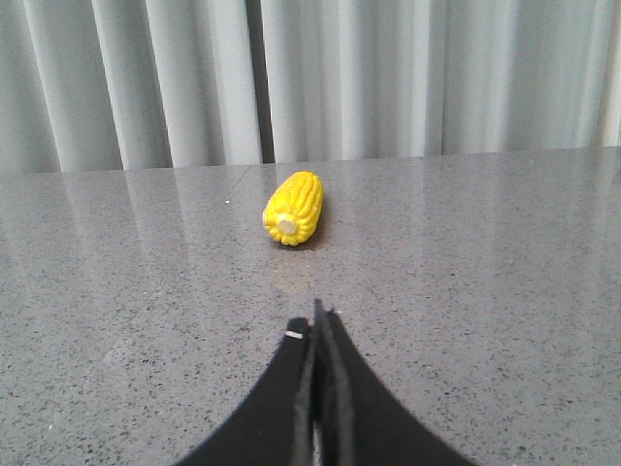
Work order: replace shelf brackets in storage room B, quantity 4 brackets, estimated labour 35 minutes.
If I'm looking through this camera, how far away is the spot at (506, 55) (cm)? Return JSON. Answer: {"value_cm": 70.7}
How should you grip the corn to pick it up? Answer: Close your gripper gently across its narrow middle so that it doesn't roll or slip away.
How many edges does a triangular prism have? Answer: A triangular prism has nine edges.
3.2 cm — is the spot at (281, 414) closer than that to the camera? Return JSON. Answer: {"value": false}
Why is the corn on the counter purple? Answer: It isn't purple; it's yellow.
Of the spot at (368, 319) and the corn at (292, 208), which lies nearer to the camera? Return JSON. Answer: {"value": "spot at (368, 319)"}
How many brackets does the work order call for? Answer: The work order calls for 4 brackets.
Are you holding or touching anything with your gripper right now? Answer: No, your gripper doesn't appear to be holding or touching any object.
